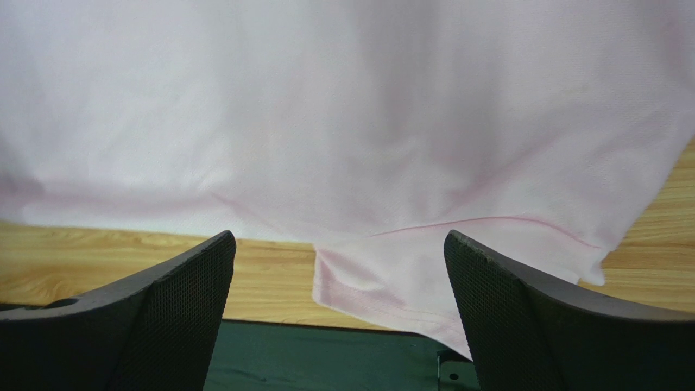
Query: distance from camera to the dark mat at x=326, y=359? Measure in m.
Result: ~0.279 metres.
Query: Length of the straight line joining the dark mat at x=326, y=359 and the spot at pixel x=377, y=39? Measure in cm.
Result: ~23.6 centimetres.
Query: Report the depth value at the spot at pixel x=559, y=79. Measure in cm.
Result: ~17.0 centimetres.
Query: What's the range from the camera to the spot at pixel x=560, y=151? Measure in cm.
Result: ~18.3 centimetres.
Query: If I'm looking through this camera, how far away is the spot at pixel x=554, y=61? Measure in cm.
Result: ~16.8 centimetres.
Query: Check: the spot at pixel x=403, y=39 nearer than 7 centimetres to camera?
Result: No.
